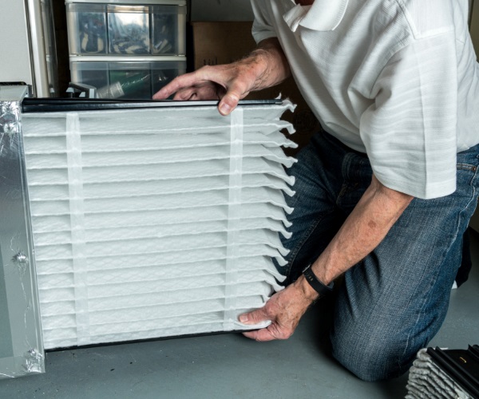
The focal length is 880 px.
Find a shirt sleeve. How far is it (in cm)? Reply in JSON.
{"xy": [416, 120], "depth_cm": 141.6}
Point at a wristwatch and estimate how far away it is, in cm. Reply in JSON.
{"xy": [317, 282], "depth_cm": 162.3}
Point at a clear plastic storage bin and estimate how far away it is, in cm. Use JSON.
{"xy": [126, 77], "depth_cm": 221.8}
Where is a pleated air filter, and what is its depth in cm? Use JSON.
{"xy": [156, 219], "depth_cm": 146.8}
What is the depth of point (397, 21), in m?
1.381
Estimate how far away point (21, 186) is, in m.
1.360
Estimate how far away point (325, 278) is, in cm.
162.0
